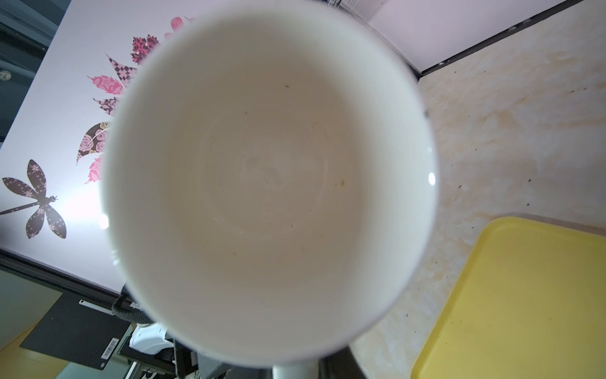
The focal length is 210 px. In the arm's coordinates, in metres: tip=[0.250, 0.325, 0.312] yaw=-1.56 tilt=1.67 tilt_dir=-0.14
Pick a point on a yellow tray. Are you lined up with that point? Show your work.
Yellow tray: at (520, 324)
Going straight down, the gripper lands: below the picture
Offset right in the picture ≈ 0.024 m
Offset up in the picture ≈ 0.106 m
Picture right, in the arm's axes = (cos(yaw), sin(yaw)) = (cos(-1.56), sin(-1.56)) = (0.011, -1.000)
Picture up, in the arm's axes = (-sin(yaw), cos(yaw)) = (1.000, 0.011)
Move = offset right · picture right + offset up · picture up = 0.024 · (0.011, -1.000) + 0.106 · (1.000, 0.011) = (0.106, -0.023) m
New position = tip + move = (0.250, 0.325) + (0.106, -0.023) = (0.356, 0.302) m
Length of the move = √(0.106² + (-0.023)²) = 0.108 m
Lined up (within 0.02 m)? 0.108 ≥ 0.02, so no
